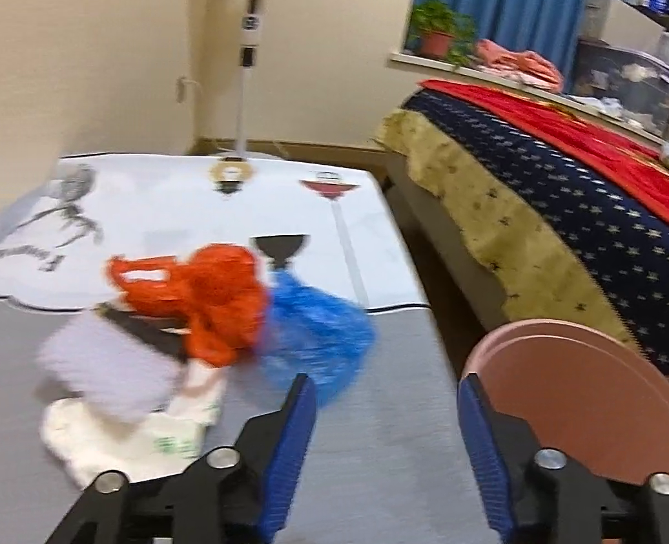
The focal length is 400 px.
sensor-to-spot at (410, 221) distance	124.3 cm
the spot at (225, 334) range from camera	25.9 cm
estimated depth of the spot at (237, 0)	120.7 cm
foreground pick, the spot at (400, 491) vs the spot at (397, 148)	the spot at (400, 491)
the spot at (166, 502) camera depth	6.7 cm
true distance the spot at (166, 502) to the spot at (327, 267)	30.7 cm
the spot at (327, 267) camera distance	36.8 cm
